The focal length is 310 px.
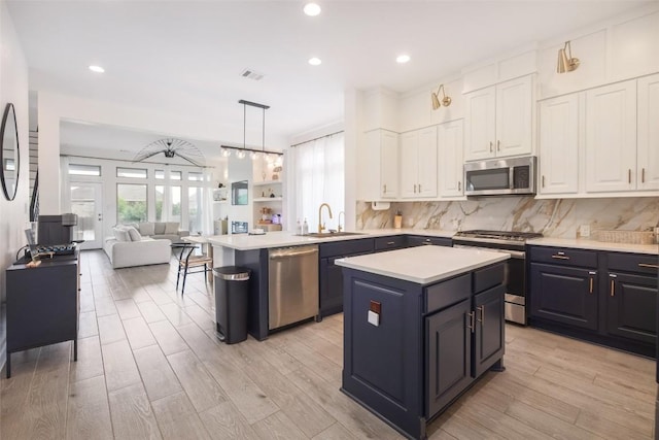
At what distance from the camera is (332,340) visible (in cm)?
286

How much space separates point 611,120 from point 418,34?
193 centimetres

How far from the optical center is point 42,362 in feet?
8.04

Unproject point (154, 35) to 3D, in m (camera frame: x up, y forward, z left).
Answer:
(1.78, 3.00, 1.69)

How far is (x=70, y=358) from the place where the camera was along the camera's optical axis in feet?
8.29

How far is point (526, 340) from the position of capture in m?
2.84

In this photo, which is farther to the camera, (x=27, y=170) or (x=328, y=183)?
(x=328, y=183)

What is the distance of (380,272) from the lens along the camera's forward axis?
1716 millimetres

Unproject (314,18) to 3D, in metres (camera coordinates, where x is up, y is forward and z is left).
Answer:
(1.79, 2.75, 0.13)

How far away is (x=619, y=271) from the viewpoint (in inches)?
100

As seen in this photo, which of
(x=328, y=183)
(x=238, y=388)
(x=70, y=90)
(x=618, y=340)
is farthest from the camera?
(x=328, y=183)

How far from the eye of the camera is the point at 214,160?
10.6 metres

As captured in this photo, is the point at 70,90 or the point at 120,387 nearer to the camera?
the point at 120,387

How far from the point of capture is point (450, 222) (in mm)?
4352

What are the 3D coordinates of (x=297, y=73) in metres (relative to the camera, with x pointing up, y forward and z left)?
(1.83, 3.88, 0.41)

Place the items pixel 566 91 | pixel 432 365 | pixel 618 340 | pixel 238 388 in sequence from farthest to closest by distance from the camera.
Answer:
pixel 566 91 → pixel 618 340 → pixel 238 388 → pixel 432 365

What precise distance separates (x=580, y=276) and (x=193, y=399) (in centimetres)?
325

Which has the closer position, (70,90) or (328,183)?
(70,90)

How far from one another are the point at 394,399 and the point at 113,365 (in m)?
2.16

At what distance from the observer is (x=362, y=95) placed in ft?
14.7

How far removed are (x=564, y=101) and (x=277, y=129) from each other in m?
4.83

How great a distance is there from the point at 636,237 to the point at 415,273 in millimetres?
2624

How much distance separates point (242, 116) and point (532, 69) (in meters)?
4.42
